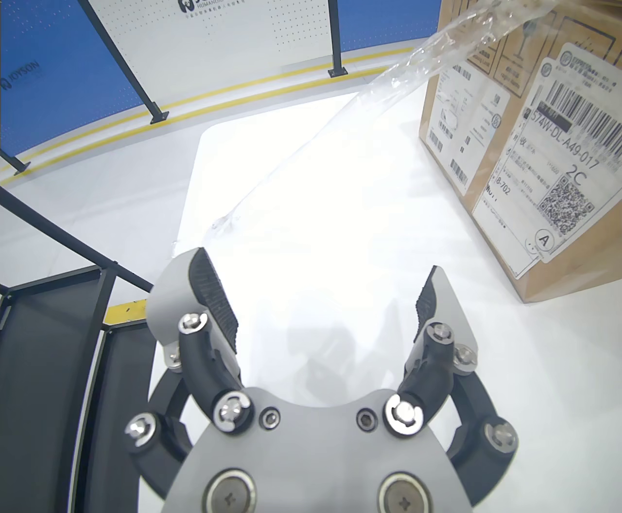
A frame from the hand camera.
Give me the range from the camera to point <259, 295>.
Roughly 0.215 meters.
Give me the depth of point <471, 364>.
It's roughly 0.080 meters from the lens.
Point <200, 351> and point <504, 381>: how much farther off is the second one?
Around 0.083 meters, I think.
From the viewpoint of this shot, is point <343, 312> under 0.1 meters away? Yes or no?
no
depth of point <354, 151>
About 0.300 meters from the camera.
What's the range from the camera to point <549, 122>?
It's 0.118 meters away.
